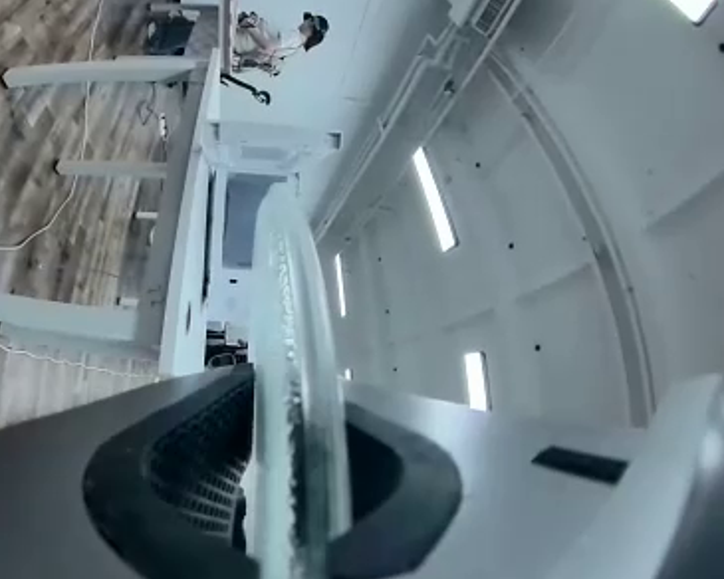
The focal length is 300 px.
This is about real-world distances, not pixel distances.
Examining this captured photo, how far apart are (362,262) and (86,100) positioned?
551.3cm

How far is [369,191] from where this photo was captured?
4944 millimetres

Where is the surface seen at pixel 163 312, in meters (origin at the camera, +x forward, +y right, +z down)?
(0.400, -0.299, 0.049)

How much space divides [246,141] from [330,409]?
1.435 ft

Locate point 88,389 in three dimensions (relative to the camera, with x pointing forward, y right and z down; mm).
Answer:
(1174, -1375, 641)

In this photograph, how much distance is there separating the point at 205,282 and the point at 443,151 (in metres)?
4.02

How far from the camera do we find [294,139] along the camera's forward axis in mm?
417

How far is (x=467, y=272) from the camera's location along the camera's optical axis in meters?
3.90

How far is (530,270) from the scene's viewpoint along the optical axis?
3093mm

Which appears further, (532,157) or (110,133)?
(532,157)

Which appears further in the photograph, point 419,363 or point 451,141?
point 419,363

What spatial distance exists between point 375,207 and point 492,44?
3.19 metres

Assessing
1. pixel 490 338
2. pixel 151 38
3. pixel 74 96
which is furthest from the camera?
pixel 490 338

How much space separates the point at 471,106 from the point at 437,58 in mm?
836

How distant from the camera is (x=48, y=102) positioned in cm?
55.0

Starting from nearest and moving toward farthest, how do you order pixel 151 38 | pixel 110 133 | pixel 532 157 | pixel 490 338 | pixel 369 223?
pixel 110 133
pixel 151 38
pixel 532 157
pixel 490 338
pixel 369 223

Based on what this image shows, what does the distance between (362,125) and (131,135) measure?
331.1 cm

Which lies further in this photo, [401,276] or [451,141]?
[401,276]

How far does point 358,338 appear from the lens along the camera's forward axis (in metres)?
6.23

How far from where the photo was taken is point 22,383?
652 mm

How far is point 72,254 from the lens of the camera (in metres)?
0.95

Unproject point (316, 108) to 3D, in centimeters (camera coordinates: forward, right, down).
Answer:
(348.1, -49.2, -239.5)

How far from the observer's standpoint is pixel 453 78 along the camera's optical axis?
2.74 m
